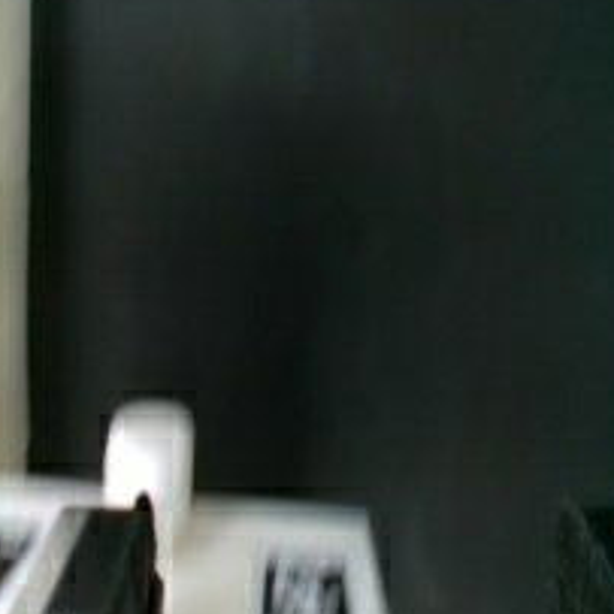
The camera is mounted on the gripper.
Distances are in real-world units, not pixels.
The point at (294, 385) and the point at (427, 536) are 6.3 centimetres apart.
The distance between the lens and the point at (243, 86) is 16.7 centimetres.
The real-world distance between the point at (316, 509) and the point at (249, 434) is approximately 3.1 centimetres.
From where the picture was taken, the point at (249, 434) is about 18.2 centimetres away.
From where the picture was taken, the point at (434, 337) is about 17.9 centimetres away.
The estimated depth of the point at (294, 385) from the camera is 18.0 centimetres.
The camera's distance to the point at (427, 536) comes out to 18.9 centimetres.
Relative to the camera, the point at (467, 116) sits at a depth of 17.0 centimetres.
